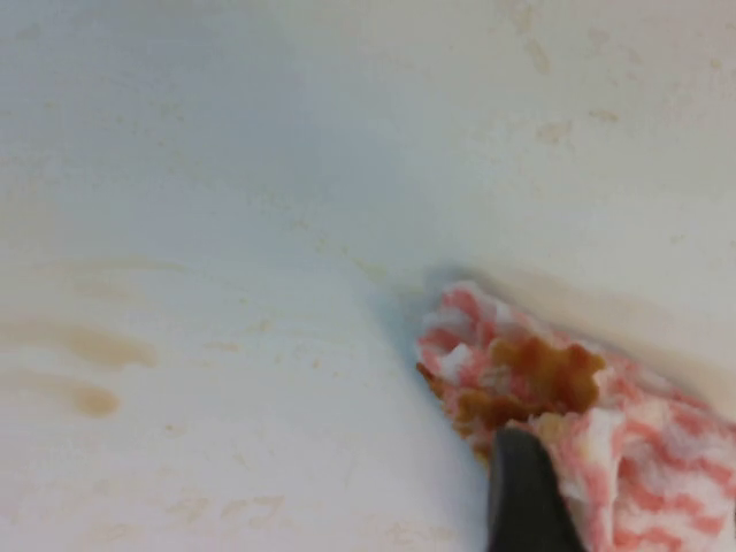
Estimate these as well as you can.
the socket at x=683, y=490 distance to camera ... No socket in this image
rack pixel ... Not in view
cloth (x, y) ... x=575, y=403
